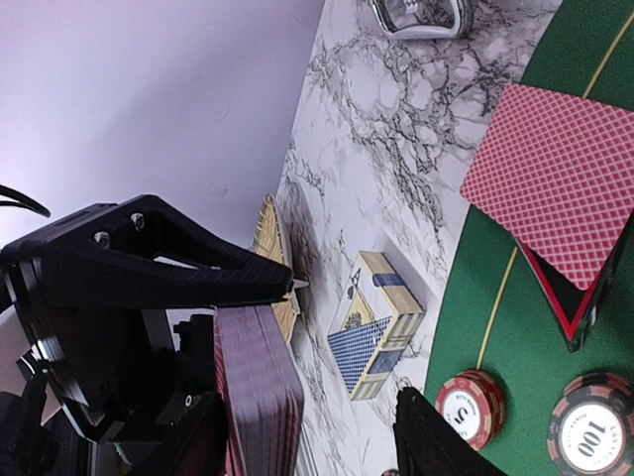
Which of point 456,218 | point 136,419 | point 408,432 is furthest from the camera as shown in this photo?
point 456,218

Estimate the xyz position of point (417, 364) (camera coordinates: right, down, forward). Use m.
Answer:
(0.067, 0.080, 0.194)

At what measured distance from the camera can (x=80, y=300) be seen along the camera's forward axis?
0.088 m

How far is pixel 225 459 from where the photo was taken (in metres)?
0.085

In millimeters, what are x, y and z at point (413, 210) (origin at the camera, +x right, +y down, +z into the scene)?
(67, -16, 213)

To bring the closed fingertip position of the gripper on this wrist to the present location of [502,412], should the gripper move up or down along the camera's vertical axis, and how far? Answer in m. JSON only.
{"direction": "down", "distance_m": 0.028}

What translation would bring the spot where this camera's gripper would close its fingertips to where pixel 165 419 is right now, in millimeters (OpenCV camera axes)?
(-65, 31, 35)

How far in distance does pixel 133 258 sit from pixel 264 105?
18.29 inches

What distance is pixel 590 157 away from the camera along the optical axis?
0.297ft

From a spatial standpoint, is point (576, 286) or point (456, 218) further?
point (456, 218)

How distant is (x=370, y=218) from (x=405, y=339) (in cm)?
10.1

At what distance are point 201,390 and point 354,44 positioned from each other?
331 mm

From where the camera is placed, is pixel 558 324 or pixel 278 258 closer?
pixel 558 324

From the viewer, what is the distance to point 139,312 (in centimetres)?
14.0

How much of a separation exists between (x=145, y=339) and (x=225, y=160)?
44.2cm

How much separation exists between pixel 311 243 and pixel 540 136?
0.292 metres

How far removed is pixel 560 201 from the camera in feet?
0.335

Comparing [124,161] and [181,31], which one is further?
[124,161]

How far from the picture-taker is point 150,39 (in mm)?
400

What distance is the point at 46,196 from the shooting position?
48.1 cm

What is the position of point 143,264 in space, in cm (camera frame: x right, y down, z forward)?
(-4.9, 0.8, 9.3)

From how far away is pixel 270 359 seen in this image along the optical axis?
0.075 metres

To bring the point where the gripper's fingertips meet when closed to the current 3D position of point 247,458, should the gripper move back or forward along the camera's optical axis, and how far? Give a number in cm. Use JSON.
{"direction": "back", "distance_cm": 2.9}

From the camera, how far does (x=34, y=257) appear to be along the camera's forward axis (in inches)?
3.21

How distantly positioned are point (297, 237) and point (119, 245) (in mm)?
329

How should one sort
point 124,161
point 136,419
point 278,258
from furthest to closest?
point 124,161
point 278,258
point 136,419

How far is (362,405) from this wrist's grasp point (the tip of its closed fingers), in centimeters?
18.1
